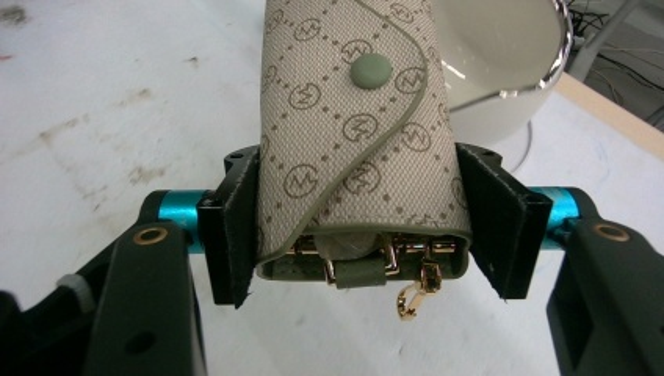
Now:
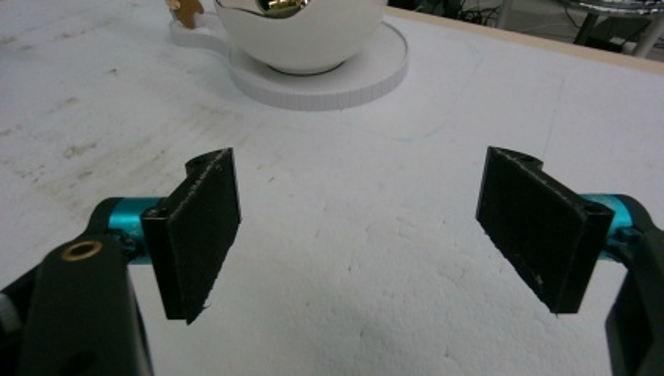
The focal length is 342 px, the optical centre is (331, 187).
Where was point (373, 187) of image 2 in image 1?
[457, 336]
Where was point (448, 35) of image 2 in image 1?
[576, 118]
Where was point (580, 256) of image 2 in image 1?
on the gripper
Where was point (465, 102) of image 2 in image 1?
hidden
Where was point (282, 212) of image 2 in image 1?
[354, 343]
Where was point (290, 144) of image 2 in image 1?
hidden
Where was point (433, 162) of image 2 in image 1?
[528, 318]
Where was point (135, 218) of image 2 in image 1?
on the gripper
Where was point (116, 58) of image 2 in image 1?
[199, 40]
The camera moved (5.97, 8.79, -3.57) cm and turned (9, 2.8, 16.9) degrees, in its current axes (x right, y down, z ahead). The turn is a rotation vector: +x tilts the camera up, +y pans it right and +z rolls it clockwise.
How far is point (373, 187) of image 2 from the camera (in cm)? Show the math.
In image 1: (457, 336)
Lens distortion: small
With the camera's turn undone = (457, 336) rotated by (-9, -2.8, -16.9) degrees = (495, 356)
Shift in y = 356 − 187 = 169 px
Pixels from centre = 356 − 187 = 169 px
Depth = (focal length × move down − pixels from centre × move ahead) / shift = (342 × 8.79 − 169 × (-3.57)) / 169 = (3006.18 − (-603.33)) / 169 = 3609.51 / 169 = 21.4 cm
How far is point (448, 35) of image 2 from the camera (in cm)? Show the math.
In image 1: (576, 118)
Lens distortion: small
With the camera's turn undone = (576, 118) rotated by (-9, -2.8, -16.9) degrees = (523, 112)
Shift in y = 112 − 35 = 77 px
Pixels from centre = 112 − 187 = -75 px
Depth = (focal length × move down − pixels from centre × move ahead) / shift = (342 × 8.79 − (-75) × (-3.57)) / 77 = (3006.18 − 267.75) / 77 = 2738.43 / 77 = 35.6 cm
